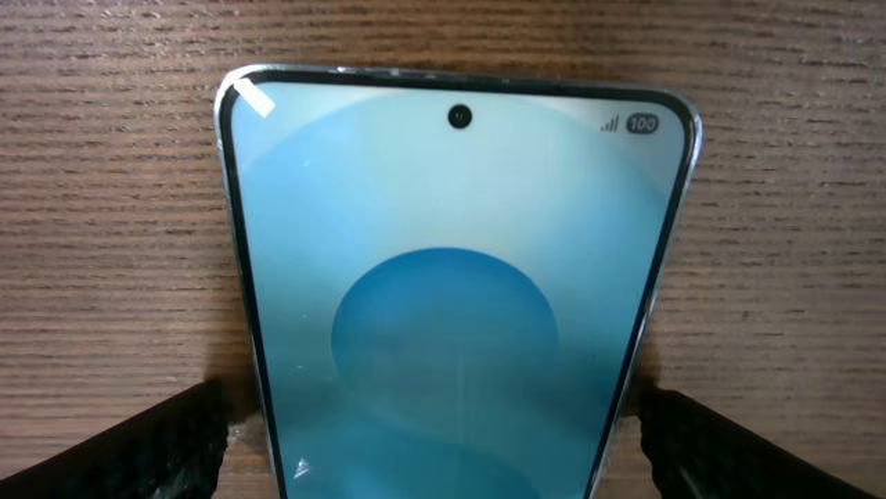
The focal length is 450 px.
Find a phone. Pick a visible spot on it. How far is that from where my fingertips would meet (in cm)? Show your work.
Where the fingertips would meet: at (439, 409), depth ≈ 9.5 cm
Phone: at (453, 200), depth ≈ 7.3 cm
Forward = object depth − fingertip depth = 7.3 − 9.5 = -2.2 cm
Right of the fingertips ≈ 0.2 cm
Down from the fingertips ≈ -4.2 cm
Total distance = √(forward² + right² + down²) = √((-2.2)² + 0.2² + (-4.2)²) = 4.7 cm
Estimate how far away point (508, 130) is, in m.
0.069
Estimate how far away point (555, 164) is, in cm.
7.1
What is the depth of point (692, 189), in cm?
7.9
